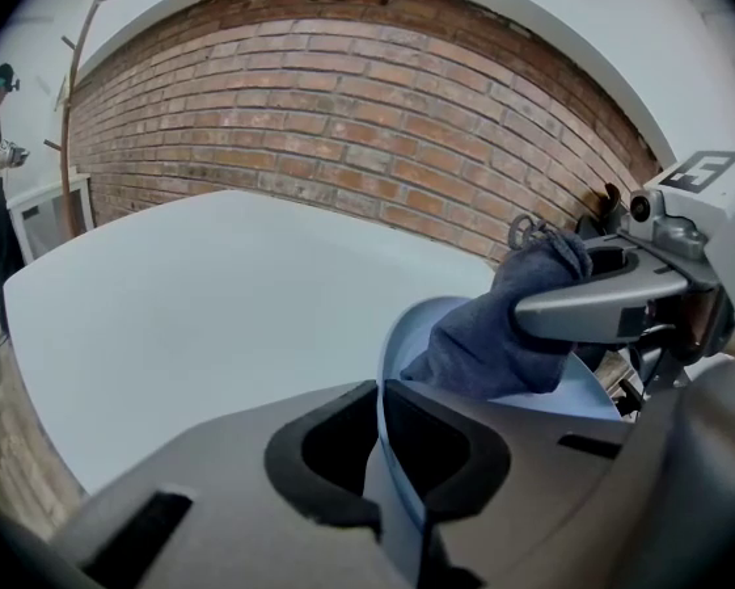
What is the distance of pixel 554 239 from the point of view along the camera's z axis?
89 millimetres

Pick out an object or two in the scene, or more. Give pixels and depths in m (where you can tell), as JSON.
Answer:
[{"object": "cloth", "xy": [511, 332], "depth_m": 0.106}, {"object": "brick wall", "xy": [351, 108], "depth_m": 0.380}, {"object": "white table", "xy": [181, 303]}]

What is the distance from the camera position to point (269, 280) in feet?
0.73

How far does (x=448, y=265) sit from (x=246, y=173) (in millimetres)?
629

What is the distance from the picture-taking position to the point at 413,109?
1.199 ft

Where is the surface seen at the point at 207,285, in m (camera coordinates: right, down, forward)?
(-0.173, -0.008, 0.183)

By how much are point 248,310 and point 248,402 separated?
0.302 feet

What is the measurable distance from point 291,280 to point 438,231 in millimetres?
443

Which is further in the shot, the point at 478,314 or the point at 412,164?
the point at 412,164

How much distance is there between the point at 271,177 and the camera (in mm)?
493

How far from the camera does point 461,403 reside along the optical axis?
7.5cm

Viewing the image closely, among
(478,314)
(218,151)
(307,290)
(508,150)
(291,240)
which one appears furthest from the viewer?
(218,151)

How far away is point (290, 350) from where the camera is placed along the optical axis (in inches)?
6.21

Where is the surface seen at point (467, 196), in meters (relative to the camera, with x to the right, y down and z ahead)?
(0.268, -0.266, 0.460)

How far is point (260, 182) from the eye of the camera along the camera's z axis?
0.50m

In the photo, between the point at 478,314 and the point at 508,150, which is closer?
the point at 478,314

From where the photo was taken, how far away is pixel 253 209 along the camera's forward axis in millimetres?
411

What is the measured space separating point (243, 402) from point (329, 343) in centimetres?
8.6
